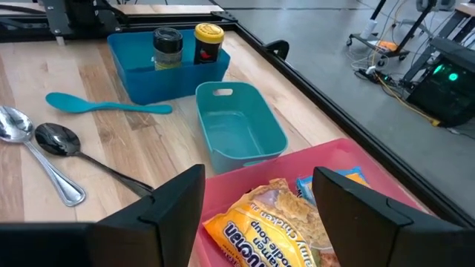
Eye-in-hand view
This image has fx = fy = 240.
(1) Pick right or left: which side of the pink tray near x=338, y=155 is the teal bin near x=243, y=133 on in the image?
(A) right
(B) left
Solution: B
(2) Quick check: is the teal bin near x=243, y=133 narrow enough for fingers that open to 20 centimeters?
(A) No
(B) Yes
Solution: B
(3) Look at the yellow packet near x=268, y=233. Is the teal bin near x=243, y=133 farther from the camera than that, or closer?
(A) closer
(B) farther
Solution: B
